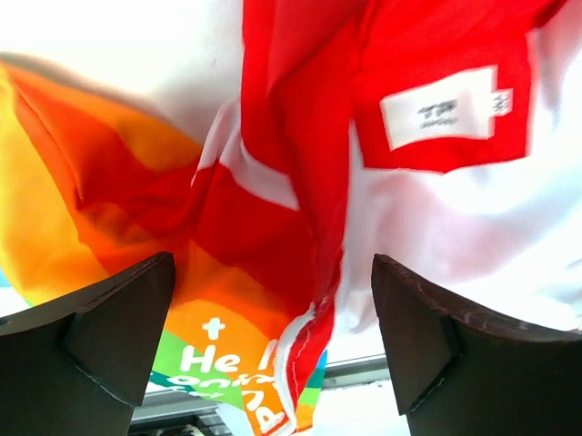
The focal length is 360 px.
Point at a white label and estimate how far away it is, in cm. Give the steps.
Location: (457, 106)
Edges: (383, 120), (511, 99)
Apparent size = √((511 − 383)² + (120 − 99)²) = 130 px
Real size ≈ 5.7 cm
Distance from the camera = focal length × real size / apparent size = 360 × 5.7 / 130 = 15.8 cm
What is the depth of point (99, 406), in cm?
9.2
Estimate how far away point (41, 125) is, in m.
0.148
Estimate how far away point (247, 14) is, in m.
0.134
